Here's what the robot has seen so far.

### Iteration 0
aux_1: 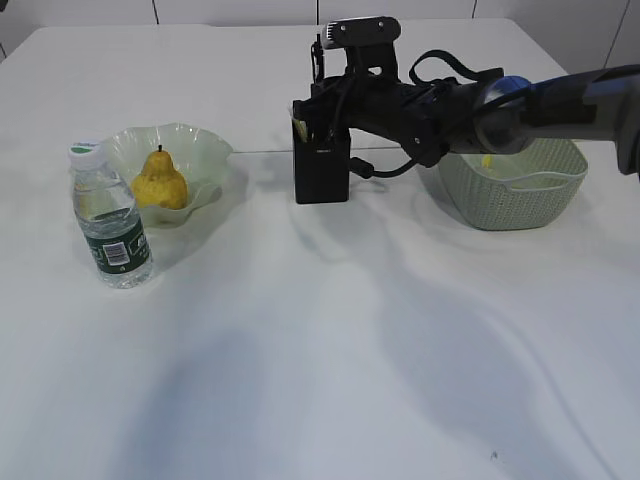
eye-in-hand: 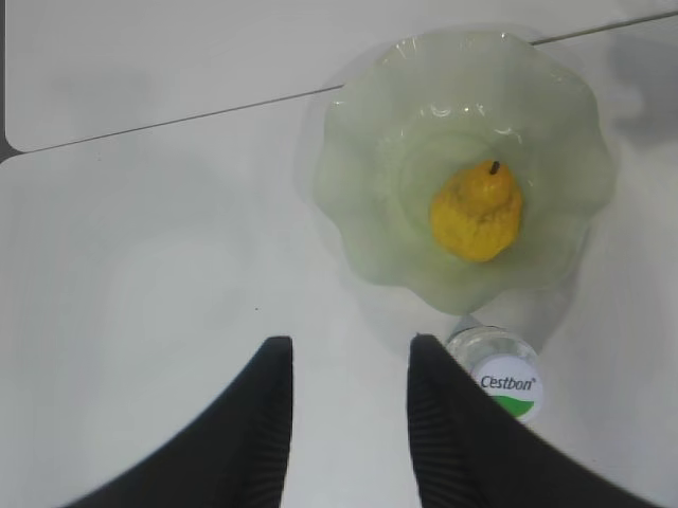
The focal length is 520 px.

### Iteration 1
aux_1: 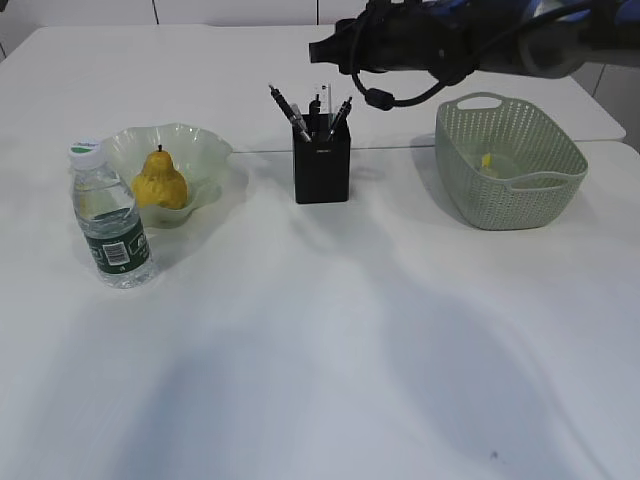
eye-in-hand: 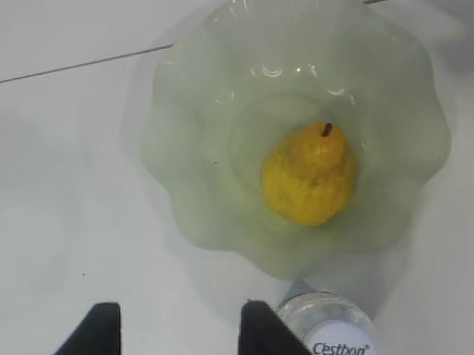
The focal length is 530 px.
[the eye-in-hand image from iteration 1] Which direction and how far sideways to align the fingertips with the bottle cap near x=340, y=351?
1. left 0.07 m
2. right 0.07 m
2

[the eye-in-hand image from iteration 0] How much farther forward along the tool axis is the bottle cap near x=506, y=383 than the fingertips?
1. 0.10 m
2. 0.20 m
1

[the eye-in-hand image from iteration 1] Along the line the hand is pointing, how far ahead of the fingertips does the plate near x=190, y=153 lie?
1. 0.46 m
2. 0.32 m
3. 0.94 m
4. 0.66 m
2

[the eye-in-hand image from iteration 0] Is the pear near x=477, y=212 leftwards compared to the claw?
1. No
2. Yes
1

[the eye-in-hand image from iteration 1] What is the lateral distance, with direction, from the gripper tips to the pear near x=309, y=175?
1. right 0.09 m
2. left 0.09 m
1

